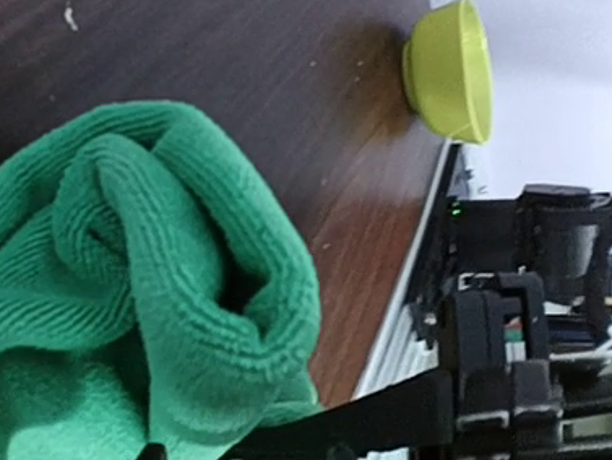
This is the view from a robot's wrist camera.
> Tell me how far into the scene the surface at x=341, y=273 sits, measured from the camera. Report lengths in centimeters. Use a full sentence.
From the lens, the surface at x=341, y=273 is about 28.8 centimeters away.
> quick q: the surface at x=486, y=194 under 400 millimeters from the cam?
no
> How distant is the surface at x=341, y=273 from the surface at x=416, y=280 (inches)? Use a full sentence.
Measured in 3D, the distance from the surface at x=416, y=280 to the surface at x=341, y=273 is 4.7 inches.
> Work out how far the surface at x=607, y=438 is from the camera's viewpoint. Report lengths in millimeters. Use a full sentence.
From the lens, the surface at x=607, y=438 is about 55 millimeters away.
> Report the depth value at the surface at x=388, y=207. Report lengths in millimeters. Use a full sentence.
The distance from the camera to the surface at x=388, y=207 is 352 millimeters.
